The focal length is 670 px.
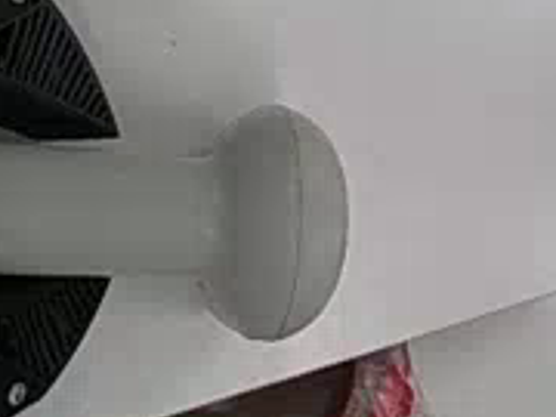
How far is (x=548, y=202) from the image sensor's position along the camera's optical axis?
368 mm

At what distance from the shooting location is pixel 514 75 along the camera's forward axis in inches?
13.76

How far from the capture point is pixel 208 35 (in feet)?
0.763

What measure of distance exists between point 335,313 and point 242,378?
48 mm

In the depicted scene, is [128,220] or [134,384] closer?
[128,220]

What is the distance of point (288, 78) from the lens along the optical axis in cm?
25.5

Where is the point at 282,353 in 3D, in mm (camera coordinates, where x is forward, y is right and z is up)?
(253, 2, -54)

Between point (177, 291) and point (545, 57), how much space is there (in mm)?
259

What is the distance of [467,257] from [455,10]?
0.120 metres

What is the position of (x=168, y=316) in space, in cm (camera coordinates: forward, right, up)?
(22.4, -3.6, -3.5)

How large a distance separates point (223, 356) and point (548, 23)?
271 mm

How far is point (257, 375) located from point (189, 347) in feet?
0.105

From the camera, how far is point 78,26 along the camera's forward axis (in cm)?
20.4

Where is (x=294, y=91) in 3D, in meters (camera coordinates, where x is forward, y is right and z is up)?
(0.257, 0.007, 0.045)

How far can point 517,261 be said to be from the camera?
348mm

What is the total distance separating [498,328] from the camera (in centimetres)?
41.4

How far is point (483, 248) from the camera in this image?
0.330 metres

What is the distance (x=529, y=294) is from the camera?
0.356 m

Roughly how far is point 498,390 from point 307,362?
203mm
